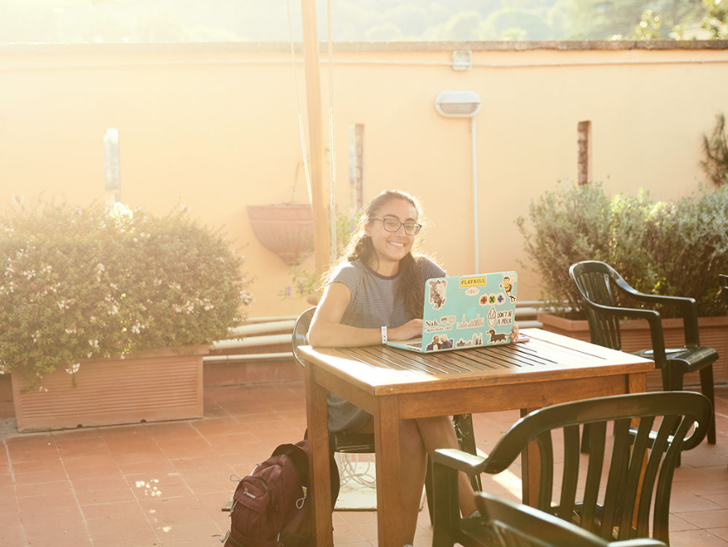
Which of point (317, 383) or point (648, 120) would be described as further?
point (648, 120)

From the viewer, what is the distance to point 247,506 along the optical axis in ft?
10.5

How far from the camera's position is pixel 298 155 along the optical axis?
719 centimetres

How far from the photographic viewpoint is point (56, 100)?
6732 mm

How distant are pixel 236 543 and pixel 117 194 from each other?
14.1ft

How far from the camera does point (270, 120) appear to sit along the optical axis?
23.4 ft

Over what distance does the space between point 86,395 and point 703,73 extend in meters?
5.71

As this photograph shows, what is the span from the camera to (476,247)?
24.7 ft

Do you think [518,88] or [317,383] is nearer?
[317,383]

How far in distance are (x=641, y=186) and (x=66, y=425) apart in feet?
16.6

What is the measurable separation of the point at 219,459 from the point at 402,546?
88.2 inches

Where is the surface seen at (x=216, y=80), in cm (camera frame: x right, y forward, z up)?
(-115, 703, 149)

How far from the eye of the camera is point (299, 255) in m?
6.98

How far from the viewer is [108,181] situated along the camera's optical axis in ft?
22.6

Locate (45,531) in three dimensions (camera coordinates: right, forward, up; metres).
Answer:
(-1.29, 3.65, -1.05)

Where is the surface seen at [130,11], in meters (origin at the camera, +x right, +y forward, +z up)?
(-9.62, 37.28, 10.78)

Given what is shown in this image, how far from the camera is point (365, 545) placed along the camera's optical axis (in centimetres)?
353

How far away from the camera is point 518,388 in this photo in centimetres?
267

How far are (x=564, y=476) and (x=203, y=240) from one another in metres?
3.73

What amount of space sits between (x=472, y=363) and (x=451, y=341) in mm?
201

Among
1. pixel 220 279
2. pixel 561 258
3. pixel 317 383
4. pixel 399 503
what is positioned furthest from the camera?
pixel 561 258

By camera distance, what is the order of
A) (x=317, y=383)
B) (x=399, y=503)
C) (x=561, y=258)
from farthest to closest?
(x=561, y=258) > (x=317, y=383) > (x=399, y=503)

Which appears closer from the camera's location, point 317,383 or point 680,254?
point 317,383
